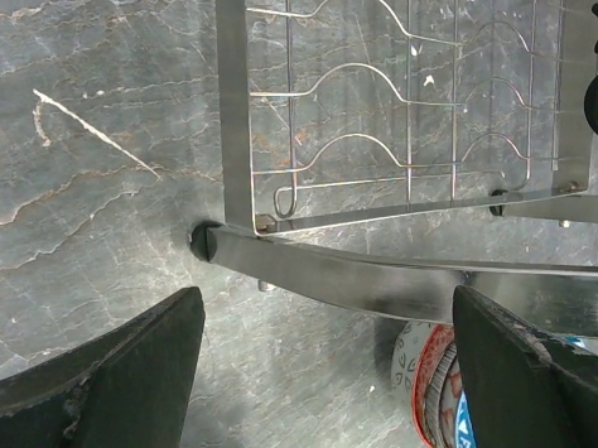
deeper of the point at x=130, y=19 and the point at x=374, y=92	the point at x=374, y=92
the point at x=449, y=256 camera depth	15 inches
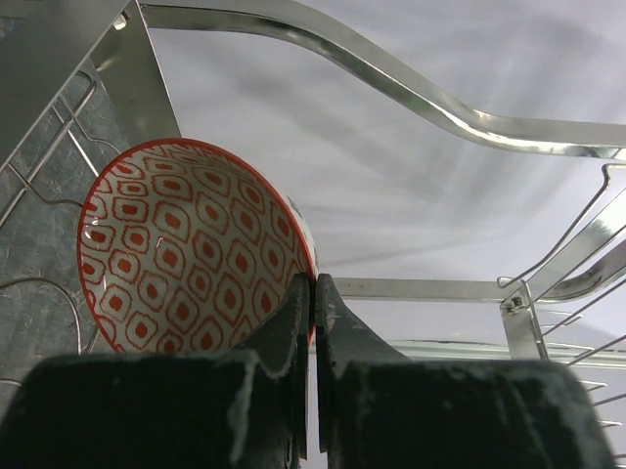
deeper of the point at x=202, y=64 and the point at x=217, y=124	the point at x=217, y=124
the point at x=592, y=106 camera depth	11 inches
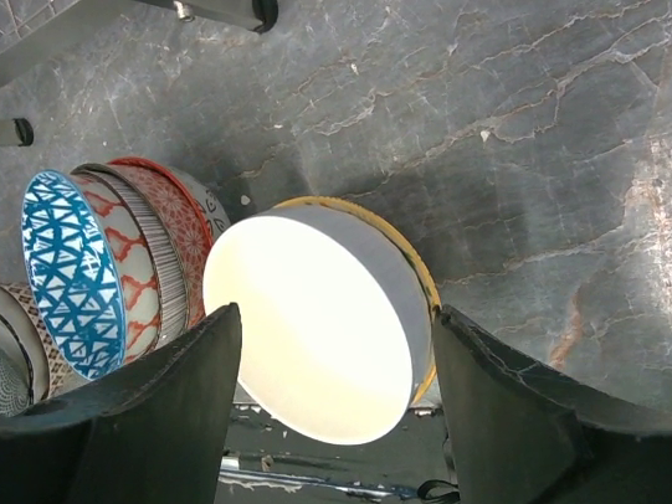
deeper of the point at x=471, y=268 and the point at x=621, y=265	the point at x=471, y=268
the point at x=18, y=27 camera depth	15 inches
